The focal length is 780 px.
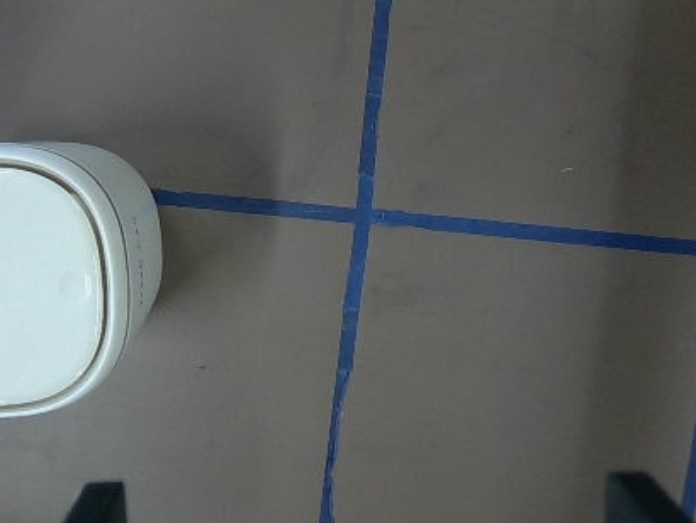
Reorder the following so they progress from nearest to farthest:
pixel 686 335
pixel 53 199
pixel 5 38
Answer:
pixel 53 199 → pixel 5 38 → pixel 686 335

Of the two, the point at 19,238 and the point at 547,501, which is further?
the point at 547,501

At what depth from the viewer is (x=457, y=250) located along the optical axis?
0.505 meters

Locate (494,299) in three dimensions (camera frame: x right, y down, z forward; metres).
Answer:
(0.094, 0.024, 0.512)

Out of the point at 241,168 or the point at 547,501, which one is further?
the point at 547,501

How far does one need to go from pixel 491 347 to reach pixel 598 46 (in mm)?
200

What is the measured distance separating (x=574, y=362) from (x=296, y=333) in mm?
181

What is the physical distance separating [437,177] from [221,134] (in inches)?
5.44

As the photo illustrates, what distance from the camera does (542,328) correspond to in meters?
0.517

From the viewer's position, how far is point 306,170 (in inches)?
19.35

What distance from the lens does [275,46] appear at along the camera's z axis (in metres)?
0.476

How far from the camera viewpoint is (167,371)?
1.685 feet

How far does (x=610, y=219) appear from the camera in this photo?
50.4 centimetres

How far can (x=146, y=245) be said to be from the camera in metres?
0.438

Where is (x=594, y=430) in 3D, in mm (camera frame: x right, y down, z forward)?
(161, 110, 531)

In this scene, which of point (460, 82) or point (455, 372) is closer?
point (460, 82)

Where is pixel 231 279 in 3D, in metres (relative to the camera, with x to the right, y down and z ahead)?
(-0.075, 0.011, 0.503)

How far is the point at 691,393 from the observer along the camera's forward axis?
1.734 ft

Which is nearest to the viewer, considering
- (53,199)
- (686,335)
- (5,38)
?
(53,199)

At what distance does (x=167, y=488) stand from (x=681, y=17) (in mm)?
445

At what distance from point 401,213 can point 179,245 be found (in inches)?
5.64

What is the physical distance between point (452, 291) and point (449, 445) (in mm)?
104

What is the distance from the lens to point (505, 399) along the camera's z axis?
0.525 m
